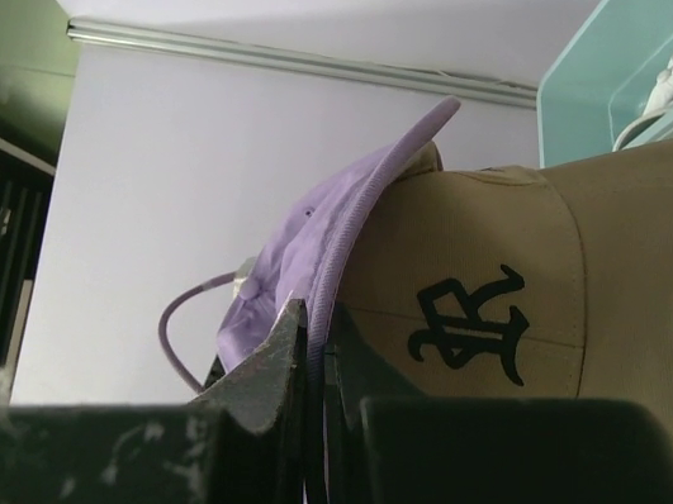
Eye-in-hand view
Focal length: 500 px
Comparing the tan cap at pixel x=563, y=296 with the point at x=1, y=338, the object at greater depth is the point at x=1, y=338.
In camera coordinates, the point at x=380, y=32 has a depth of 83.0 cm.
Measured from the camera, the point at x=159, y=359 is 89.0 cm away.
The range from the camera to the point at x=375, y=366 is 9.2 cm.
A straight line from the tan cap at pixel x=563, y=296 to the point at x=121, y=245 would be 85.7 cm long.
